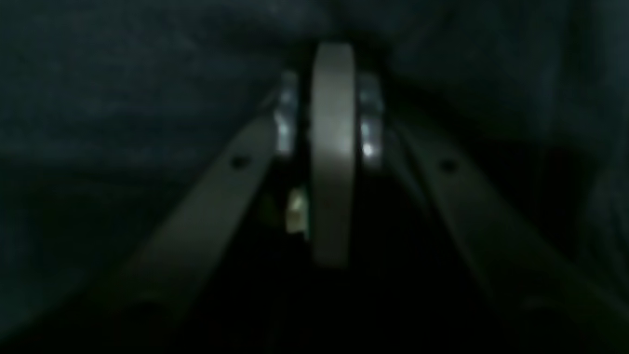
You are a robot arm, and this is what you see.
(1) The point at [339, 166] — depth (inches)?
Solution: Roughly 3.8in.
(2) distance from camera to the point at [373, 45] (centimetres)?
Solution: Roughly 11.3cm.
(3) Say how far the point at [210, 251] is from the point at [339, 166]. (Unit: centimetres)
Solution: Roughly 3.4cm.
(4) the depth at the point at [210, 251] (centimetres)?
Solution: Roughly 6.9cm.
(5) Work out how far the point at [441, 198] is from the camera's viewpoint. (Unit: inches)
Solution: Roughly 3.0in.
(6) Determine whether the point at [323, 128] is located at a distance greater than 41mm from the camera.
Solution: Yes.
